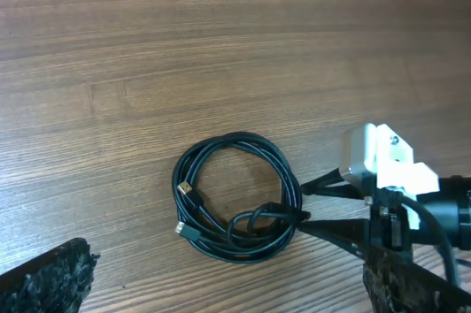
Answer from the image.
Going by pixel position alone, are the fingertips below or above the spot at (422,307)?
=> In the 2D image, the fingertips are above the spot at (422,307).
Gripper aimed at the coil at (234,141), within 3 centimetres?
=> no
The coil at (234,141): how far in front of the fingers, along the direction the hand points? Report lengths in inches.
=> About 9.4 inches along the axis.
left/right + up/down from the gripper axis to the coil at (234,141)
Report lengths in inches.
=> Move the gripper 0.1 inches right and 2.4 inches down.
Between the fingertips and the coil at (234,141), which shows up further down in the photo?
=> In the photo, the fingertips appear further down.
